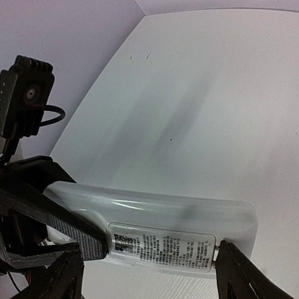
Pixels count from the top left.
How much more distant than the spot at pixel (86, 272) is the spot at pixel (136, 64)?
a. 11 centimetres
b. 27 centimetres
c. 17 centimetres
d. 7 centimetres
c
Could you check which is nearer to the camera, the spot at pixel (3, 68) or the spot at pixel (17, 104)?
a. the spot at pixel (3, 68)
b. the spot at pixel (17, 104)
b
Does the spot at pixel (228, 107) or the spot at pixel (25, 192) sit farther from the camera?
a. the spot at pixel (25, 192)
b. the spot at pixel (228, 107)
b
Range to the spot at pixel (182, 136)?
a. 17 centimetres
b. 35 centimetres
b
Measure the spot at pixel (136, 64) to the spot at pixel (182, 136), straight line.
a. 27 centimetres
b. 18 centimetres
a
